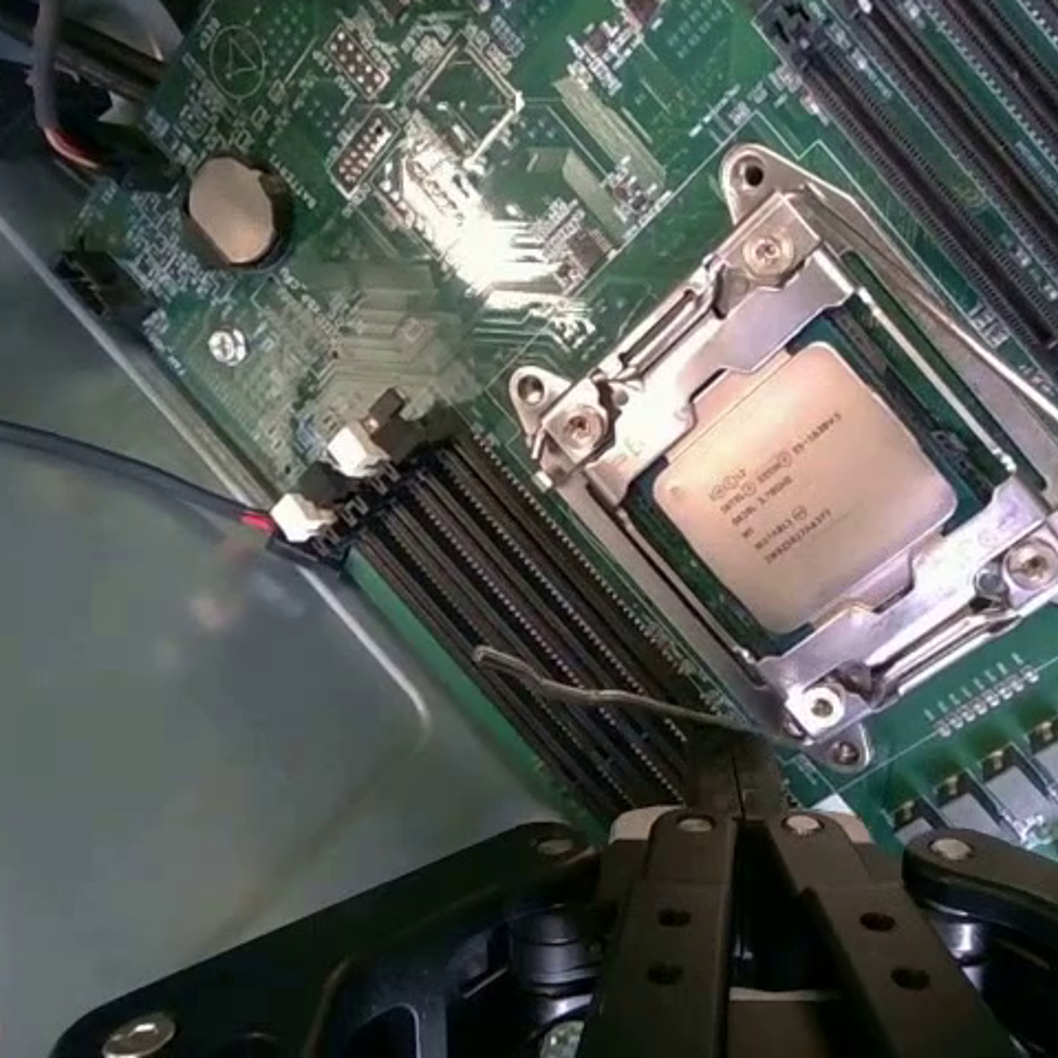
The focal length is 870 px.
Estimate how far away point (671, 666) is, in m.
0.18
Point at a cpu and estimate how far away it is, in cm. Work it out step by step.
Position in the image: (807, 490)
Edge pixels: (713, 391), (873, 573)
Size in the image = √((873 - 713)² + (573 - 391)²) = 242 px
Actual size ≈ 4.3 cm
Depth = focal length · actual size / size in the image = 870 · 4.3 / 242 = 15.5 cm
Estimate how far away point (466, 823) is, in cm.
18.1
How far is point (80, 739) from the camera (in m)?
0.13
